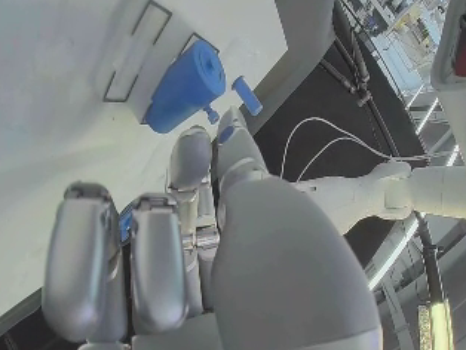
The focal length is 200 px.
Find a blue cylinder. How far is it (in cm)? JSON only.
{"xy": [196, 77], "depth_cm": 11.3}
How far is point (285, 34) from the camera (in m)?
0.245
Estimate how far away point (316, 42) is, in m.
0.394
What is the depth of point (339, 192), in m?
0.377
